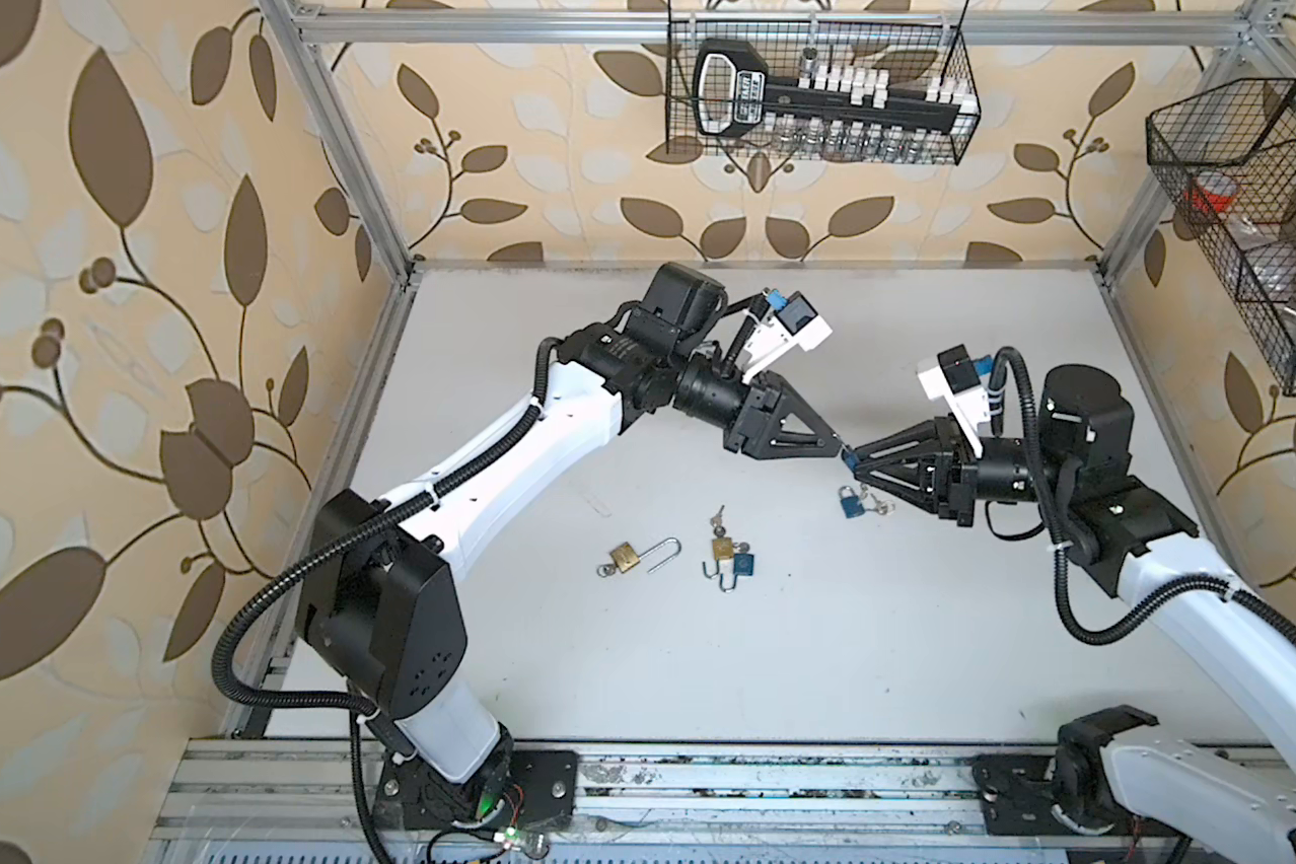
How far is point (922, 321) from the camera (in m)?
1.21
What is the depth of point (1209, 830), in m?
0.54
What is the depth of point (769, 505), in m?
0.96
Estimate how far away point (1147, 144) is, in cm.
89.1
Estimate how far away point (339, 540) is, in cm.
42.6
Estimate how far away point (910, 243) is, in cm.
123.4
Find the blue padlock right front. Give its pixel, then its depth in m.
(850, 506), 0.953 m
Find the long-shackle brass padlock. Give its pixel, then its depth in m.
(624, 557), 0.910 m
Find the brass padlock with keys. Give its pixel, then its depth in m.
(722, 547), 0.915 m
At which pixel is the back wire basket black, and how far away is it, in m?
(914, 34), 0.925 m
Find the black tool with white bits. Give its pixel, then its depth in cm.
(736, 95), 86.3 cm
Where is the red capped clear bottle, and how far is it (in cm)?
(1213, 192), 89.1 cm
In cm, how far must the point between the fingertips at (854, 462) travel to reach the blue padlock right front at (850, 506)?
27.8
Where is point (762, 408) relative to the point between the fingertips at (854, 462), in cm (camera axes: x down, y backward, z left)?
-5.5, 4.6, 8.9
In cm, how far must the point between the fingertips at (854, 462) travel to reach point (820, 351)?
11.6
